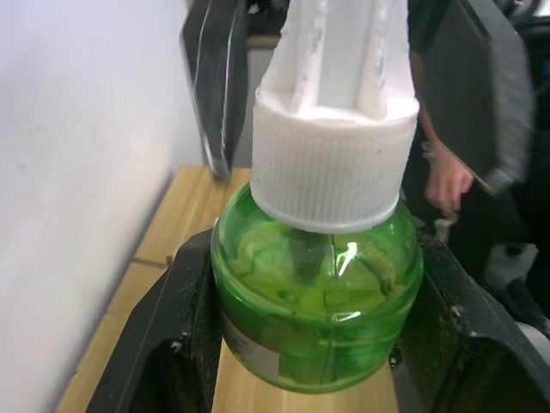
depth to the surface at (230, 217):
7 cm
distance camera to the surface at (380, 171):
5 cm
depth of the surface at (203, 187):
55 cm
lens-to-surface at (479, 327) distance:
6 cm
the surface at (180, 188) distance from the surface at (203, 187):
4 cm
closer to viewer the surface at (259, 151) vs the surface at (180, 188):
The surface at (259, 151)
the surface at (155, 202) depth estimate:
52 cm
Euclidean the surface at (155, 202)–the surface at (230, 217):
49 cm
